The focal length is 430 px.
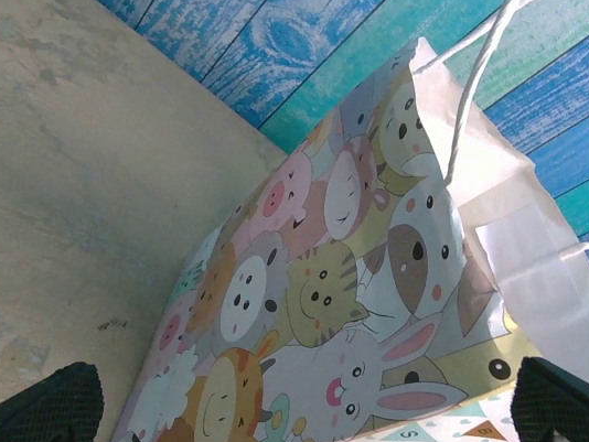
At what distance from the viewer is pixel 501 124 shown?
0.555m

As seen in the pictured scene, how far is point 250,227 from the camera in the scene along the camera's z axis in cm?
26.8

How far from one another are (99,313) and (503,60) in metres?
0.501

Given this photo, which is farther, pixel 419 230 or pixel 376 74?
pixel 376 74

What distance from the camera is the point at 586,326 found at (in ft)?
0.713

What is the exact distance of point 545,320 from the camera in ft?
0.765

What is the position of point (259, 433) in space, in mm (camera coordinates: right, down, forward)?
(-14, 83, 165)

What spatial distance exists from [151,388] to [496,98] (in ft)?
1.655

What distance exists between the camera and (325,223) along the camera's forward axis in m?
0.209

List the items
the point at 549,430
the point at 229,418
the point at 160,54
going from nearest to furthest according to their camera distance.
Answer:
the point at 549,430 < the point at 229,418 < the point at 160,54

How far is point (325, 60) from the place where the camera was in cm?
52.8

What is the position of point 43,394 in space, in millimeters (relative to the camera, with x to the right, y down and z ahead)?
(-45, 31, 77)

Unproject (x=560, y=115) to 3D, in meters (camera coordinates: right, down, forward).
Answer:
(0.337, -0.134, 0.537)

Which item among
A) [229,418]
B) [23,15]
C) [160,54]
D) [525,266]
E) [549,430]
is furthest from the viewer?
[160,54]

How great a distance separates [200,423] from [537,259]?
0.683 ft

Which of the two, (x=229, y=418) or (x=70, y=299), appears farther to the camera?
(x=70, y=299)

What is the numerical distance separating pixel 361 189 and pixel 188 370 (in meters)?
0.138

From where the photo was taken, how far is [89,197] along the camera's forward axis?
357 millimetres

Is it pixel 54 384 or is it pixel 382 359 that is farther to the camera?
pixel 382 359

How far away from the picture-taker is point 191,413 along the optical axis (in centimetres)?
21.0

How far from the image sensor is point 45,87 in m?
0.383

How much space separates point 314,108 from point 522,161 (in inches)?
13.59

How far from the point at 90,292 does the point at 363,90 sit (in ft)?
0.788
